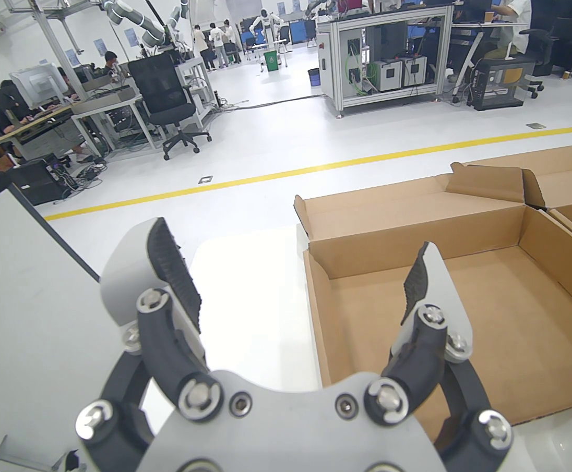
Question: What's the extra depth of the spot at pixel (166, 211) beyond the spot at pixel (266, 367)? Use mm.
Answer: 1754mm

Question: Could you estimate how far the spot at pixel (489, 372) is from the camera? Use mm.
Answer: 240mm

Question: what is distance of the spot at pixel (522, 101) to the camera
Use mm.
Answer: 2352mm

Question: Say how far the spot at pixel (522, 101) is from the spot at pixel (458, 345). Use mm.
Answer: 3628mm

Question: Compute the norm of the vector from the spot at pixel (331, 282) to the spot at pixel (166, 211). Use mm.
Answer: 2009mm

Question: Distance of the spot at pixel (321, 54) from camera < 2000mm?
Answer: nope

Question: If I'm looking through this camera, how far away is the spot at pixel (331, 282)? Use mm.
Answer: 367mm

